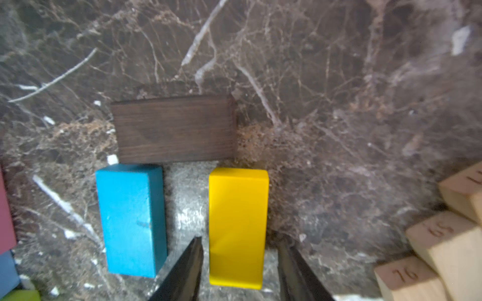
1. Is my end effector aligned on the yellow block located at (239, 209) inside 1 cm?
no
